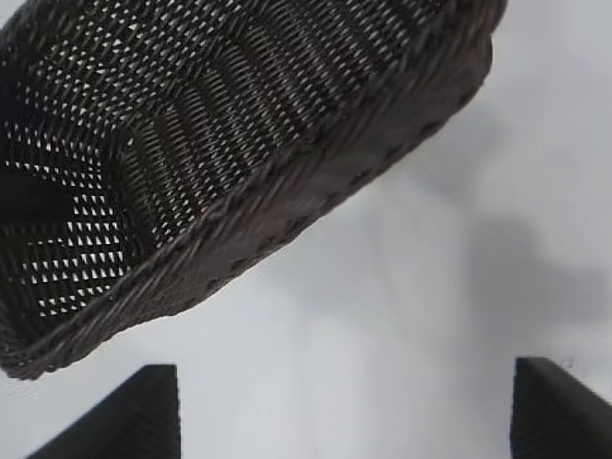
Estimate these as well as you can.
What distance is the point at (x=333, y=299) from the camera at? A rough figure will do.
0.36 metres
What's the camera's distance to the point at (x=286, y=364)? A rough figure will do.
0.37 metres
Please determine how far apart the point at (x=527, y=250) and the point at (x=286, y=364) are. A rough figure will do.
0.15 metres
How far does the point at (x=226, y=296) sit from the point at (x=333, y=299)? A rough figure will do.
0.08 metres
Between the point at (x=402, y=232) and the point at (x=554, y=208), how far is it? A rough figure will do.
0.08 metres
